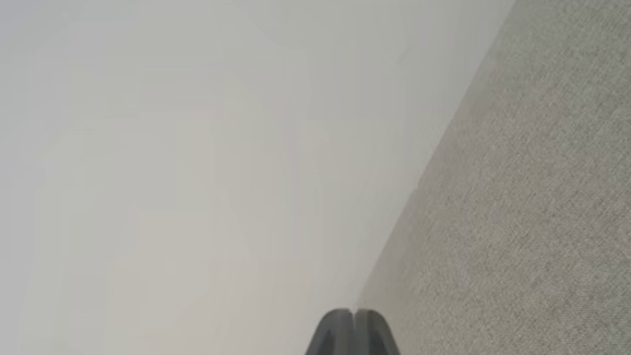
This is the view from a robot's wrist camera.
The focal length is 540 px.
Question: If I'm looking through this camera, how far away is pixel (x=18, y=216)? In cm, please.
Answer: 56.1 cm

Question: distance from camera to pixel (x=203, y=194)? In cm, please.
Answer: 55.5 cm

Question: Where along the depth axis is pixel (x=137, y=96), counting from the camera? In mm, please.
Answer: 516 mm

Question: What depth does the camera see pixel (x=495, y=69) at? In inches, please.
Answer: 13.8 in

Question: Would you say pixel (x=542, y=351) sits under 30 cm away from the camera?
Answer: yes

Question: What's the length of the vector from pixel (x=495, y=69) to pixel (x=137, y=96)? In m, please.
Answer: 0.325 m

